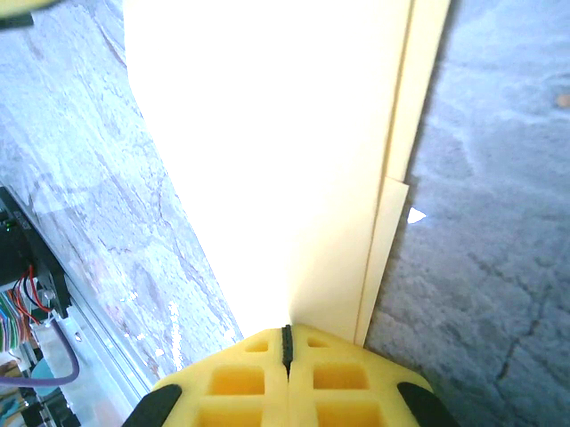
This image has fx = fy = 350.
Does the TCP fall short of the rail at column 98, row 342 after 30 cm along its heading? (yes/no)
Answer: No
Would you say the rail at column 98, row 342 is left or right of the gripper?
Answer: Left
